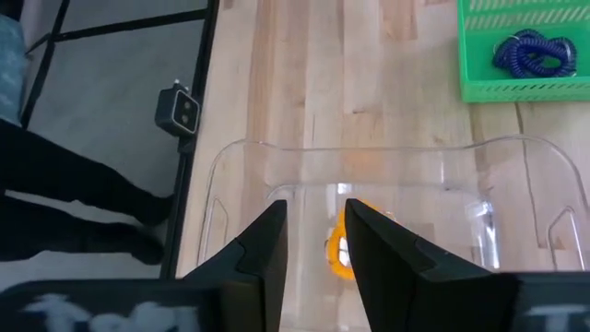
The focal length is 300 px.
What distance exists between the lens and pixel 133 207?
112.9 centimetres

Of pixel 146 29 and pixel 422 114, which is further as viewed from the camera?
pixel 146 29

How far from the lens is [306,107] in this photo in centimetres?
35.9

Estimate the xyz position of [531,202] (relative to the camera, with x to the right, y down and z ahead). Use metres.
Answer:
(0.219, 0.035, 0.272)

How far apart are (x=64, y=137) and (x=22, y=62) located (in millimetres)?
660

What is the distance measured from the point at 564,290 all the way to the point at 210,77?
0.42 metres

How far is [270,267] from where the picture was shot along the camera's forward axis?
0.06 m

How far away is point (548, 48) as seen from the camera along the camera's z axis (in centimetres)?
28.5

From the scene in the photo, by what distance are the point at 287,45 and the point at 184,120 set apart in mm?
163

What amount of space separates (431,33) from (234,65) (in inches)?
9.78

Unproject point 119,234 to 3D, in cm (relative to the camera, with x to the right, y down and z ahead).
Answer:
(-61.8, 25.0, 105.8)

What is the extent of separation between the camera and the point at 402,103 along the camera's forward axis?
33.1 centimetres

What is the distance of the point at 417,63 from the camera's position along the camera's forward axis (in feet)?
1.12

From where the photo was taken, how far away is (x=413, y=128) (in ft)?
1.05

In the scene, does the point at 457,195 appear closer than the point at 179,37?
Yes

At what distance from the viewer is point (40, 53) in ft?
6.08
